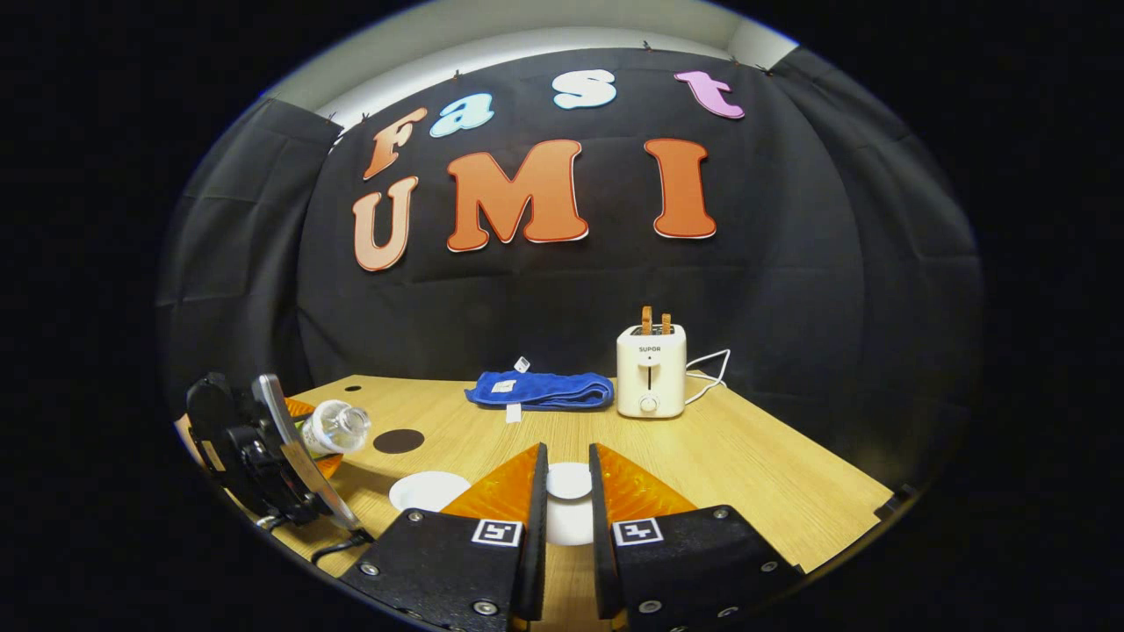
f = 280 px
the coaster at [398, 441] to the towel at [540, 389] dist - 304 millimetres
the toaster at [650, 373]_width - 112 millimetres
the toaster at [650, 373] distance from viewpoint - 415 millimetres
